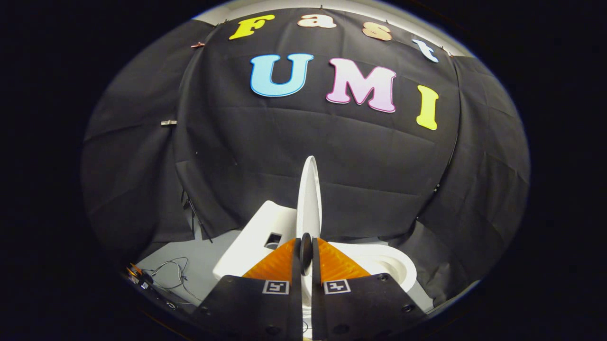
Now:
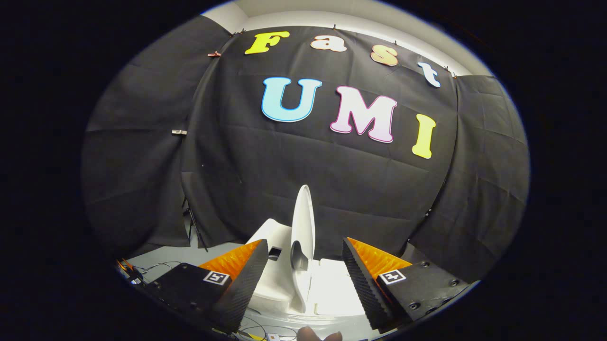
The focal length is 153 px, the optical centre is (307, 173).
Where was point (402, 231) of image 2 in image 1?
[411, 208]
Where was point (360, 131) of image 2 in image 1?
[359, 101]
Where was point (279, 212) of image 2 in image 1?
[278, 192]
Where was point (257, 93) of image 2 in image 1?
[245, 73]
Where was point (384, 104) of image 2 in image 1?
[382, 74]
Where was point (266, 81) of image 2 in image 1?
[254, 60]
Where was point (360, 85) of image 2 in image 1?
[354, 56]
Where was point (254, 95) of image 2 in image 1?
[243, 75]
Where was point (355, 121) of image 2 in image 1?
[353, 91]
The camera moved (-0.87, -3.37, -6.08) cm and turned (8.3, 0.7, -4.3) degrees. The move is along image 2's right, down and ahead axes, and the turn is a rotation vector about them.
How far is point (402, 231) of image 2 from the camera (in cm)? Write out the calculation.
In image 1: (411, 208)
Lens distortion: too large to triangulate
Estimated depth: about 90.5 cm
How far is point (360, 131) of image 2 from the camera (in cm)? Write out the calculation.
In image 1: (359, 101)
Lens distortion: too large to triangulate
Estimated depth: about 79.2 cm
